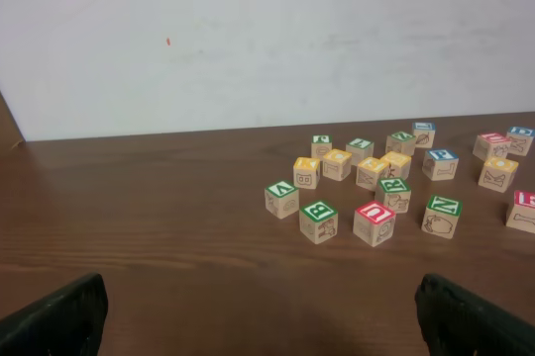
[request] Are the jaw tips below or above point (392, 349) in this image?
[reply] Above
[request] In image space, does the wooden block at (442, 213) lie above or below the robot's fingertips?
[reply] Above
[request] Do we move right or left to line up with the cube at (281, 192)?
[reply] Right
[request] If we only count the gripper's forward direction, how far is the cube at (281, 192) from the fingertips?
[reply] 10.1 in
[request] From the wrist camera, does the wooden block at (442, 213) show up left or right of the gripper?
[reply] Right
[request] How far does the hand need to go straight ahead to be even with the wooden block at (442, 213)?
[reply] 7.9 in
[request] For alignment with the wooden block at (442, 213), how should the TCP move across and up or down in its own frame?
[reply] Right: 7.2 in; down: 3.9 in
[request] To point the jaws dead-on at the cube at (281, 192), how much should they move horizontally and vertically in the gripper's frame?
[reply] Right: 1.0 in; down: 4.2 in
